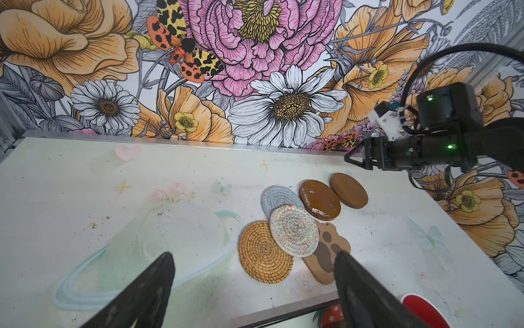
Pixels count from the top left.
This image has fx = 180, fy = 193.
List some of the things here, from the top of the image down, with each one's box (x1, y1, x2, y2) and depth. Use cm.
1. brown round wooden coaster: [330, 173, 368, 209], 51.6 cm
2. brown round wooden coaster: [299, 180, 341, 221], 46.6 cm
3. speckled white round coaster: [261, 185, 304, 218], 44.1 cm
4. speckled white round coaster: [270, 205, 319, 257], 38.5 cm
5. brown bear-shaped coaster: [302, 221, 351, 285], 35.7 cm
6. woven straw coaster: [239, 221, 293, 283], 33.7 cm
7. red cup: [400, 293, 451, 328], 27.4 cm

